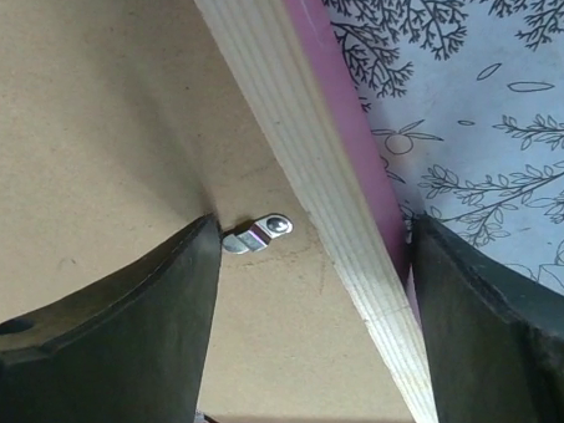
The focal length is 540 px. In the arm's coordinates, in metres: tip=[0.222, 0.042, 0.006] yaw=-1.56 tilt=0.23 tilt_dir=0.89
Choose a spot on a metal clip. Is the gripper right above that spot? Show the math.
Metal clip: pixel (244, 241)
Spot straight below the gripper: (314, 227)
Error right in the picture ≈ -0.020 m
Error up in the picture ≈ -0.007 m
Picture right, in the arm's axes = (cos(yaw), sin(yaw)) = (cos(-1.56), sin(-1.56)) = (0.011, -1.000)
Picture up, in the arm's axes = (-sin(yaw), cos(yaw)) = (1.000, 0.011)
Move = error right × picture right + error up × picture up = -0.020 × (0.011, -1.000) + (-0.007) × (1.000, 0.011) = (-0.007, 0.020) m
New position = tip + move = (0.222, 0.042) + (-0.007, 0.020) = (0.215, 0.062) m
Distance to move = √((-0.007)² + 0.020²) = 0.021 m
Lined up (within 0.02 m)? 0.021 ≥ 0.02, so no
